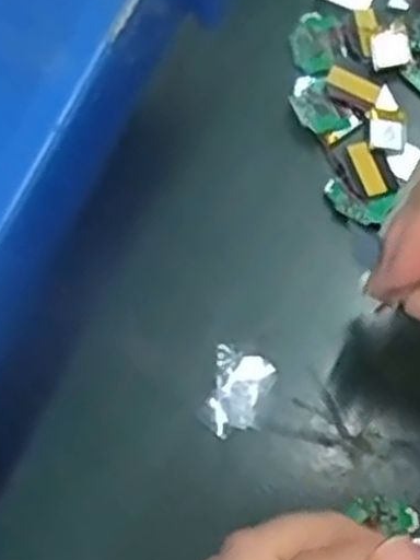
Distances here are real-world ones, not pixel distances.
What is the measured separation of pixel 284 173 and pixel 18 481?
15.4 cm

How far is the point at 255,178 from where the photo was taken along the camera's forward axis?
0.35m

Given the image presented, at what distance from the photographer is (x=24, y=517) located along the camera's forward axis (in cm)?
30.2

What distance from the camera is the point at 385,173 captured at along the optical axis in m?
0.34

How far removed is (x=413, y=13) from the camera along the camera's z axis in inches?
13.63

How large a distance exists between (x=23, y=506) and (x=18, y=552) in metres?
0.02

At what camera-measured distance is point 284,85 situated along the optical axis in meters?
0.35

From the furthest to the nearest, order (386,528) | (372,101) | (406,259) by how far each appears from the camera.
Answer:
(372,101), (386,528), (406,259)

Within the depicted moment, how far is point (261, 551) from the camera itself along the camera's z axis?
0.23m

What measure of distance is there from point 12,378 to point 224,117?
132 millimetres

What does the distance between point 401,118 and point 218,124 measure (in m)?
0.07

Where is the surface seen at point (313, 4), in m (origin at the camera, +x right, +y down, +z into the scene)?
(0.041, -0.109, 0.357)

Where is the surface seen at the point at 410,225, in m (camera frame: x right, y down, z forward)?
(0.050, -0.013, 0.216)

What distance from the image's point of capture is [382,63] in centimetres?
34.5

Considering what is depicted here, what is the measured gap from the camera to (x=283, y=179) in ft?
1.14

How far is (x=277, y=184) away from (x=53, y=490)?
0.14 m

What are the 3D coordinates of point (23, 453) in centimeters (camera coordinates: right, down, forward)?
(-6.5, 6.1, 30.6)

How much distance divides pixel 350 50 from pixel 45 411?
0.18 m

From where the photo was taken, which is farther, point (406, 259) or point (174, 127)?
point (174, 127)

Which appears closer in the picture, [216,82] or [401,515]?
[401,515]

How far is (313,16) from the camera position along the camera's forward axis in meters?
0.36

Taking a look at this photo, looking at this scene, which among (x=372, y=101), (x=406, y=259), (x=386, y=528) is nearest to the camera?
(x=406, y=259)
